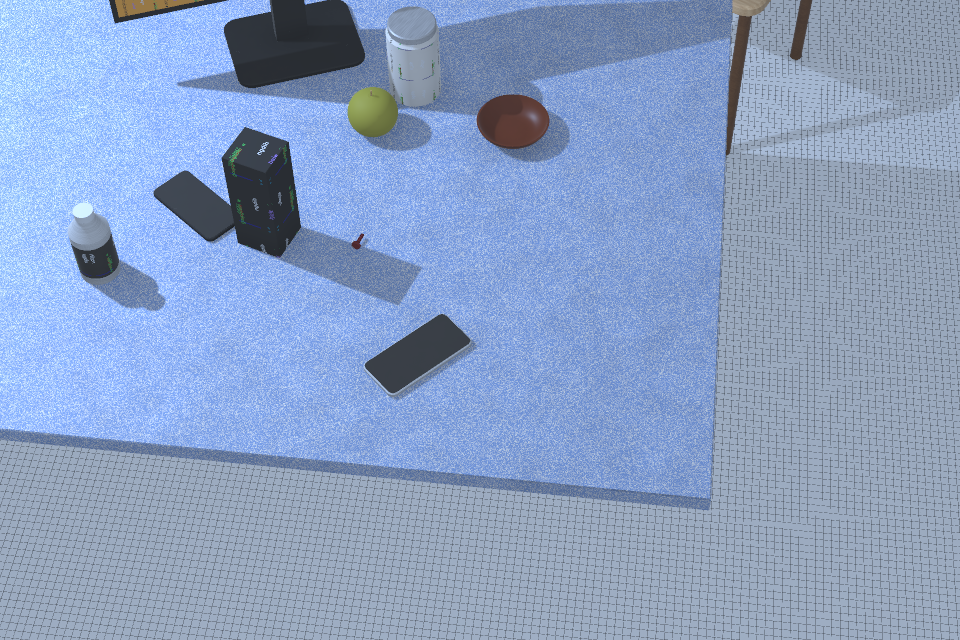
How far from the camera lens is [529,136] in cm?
269.6

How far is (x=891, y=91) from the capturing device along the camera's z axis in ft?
13.118

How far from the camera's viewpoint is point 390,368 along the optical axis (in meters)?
2.409

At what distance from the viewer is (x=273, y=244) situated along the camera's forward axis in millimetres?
2527

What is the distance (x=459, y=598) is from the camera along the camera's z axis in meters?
3.175

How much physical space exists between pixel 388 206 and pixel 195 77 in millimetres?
446

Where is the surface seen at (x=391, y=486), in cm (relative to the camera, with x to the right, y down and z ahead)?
(-17.8, 33.6, 333.0)

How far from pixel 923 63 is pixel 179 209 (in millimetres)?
2183

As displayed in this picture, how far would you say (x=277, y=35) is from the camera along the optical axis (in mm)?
2819

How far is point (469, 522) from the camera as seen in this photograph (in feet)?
10.753

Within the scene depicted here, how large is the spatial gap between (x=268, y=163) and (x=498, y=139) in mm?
448

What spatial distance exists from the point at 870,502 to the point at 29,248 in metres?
1.717

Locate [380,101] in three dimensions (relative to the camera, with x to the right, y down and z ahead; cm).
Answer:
(-16.0, -35.1, 265.1)

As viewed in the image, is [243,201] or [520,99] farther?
[520,99]

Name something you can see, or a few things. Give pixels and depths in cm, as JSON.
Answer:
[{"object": "bottle", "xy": [93, 245], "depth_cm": 244.9}, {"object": "jar", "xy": [413, 56], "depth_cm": 264.8}]

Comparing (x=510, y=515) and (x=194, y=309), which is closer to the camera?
(x=194, y=309)

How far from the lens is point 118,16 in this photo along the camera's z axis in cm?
267.7

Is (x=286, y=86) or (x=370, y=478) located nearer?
(x=286, y=86)
